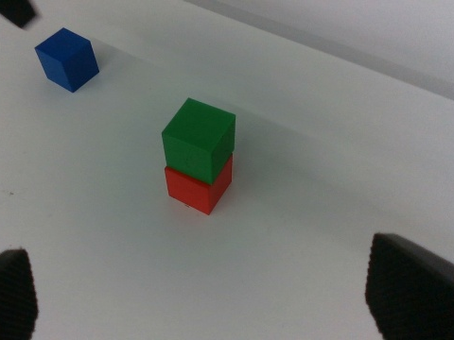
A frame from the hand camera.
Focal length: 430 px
The horizontal direction the blue cube at (x=65, y=52) must move in the image to reach the green cube at (x=198, y=135) is right.
For the blue cube at (x=65, y=52) versus the green cube at (x=198, y=135) in the camera frame, the vertical direction is up.
